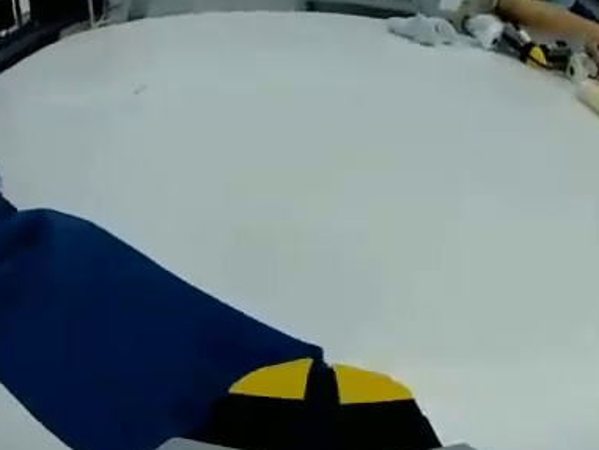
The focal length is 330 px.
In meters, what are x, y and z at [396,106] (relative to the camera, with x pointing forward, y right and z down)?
(0.308, 0.097, -0.119)

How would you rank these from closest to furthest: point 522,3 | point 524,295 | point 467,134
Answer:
point 524,295
point 467,134
point 522,3

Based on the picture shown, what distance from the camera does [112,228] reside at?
18.0cm

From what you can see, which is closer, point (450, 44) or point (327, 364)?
point (327, 364)

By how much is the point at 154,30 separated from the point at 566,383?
0.853 m

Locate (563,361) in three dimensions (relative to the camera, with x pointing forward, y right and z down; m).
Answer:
(0.119, 0.134, 0.072)

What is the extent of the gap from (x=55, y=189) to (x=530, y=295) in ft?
1.080

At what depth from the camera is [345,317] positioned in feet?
0.479

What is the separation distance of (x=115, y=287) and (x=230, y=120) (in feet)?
0.595

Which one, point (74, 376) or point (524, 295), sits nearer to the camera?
point (74, 376)

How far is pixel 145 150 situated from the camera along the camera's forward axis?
24.1 cm

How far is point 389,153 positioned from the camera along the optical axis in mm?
243

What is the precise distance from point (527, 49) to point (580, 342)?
2.373 feet

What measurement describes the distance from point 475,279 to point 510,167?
14.0 centimetres

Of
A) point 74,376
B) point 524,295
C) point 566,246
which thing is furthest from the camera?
point 566,246

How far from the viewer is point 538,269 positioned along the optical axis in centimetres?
16.3

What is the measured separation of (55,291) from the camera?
0.453ft

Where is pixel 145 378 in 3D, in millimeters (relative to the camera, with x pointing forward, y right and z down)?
(116, -64, 64)

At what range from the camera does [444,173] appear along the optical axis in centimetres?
22.7

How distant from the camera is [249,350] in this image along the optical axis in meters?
0.125

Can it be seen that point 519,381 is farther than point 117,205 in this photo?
No

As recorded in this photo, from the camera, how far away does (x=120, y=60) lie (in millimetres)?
446
